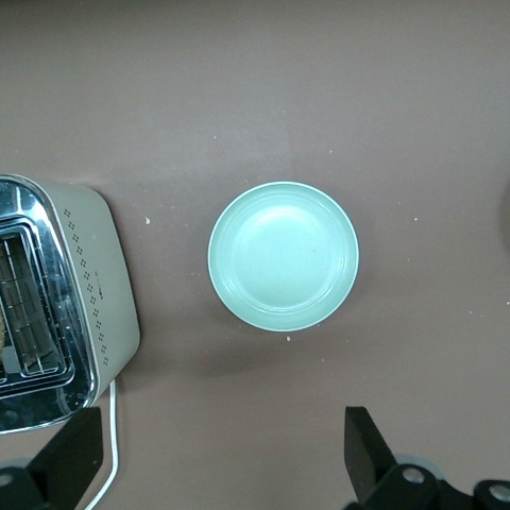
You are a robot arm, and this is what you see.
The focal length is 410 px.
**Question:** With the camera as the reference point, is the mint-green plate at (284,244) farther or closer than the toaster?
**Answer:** Farther.

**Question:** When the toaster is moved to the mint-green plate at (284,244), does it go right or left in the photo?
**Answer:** Right.

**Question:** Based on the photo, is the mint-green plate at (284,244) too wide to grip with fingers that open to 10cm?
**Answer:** Yes.

